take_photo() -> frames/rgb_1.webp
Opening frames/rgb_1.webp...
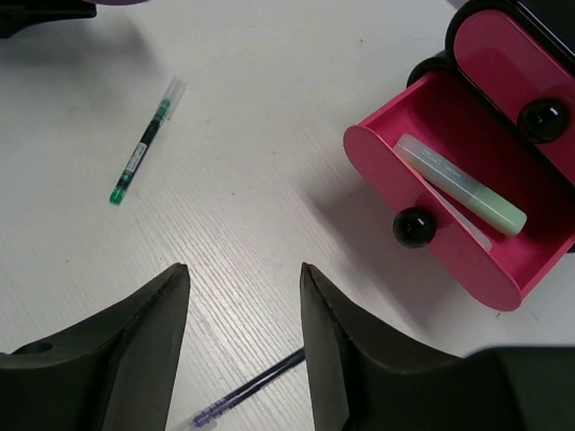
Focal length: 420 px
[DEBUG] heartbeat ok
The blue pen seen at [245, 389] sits 20 centimetres from the gripper's fingertips.
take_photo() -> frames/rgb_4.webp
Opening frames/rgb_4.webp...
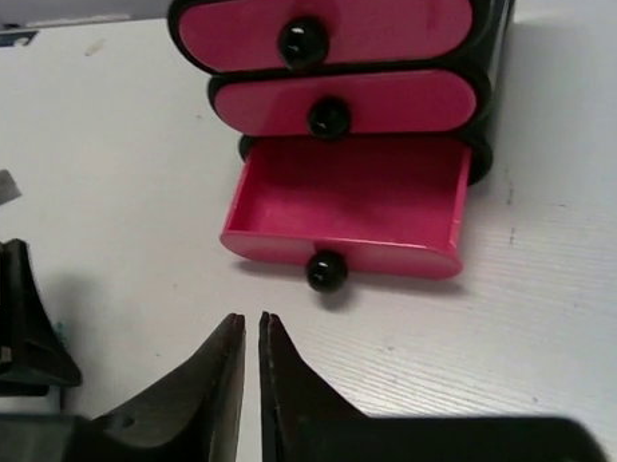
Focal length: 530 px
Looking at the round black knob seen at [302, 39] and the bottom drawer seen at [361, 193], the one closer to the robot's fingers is the round black knob.
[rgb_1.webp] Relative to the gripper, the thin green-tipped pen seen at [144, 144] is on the left.
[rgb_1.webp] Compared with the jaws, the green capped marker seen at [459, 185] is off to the right.
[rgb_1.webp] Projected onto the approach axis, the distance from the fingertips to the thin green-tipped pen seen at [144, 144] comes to 21 centimetres.
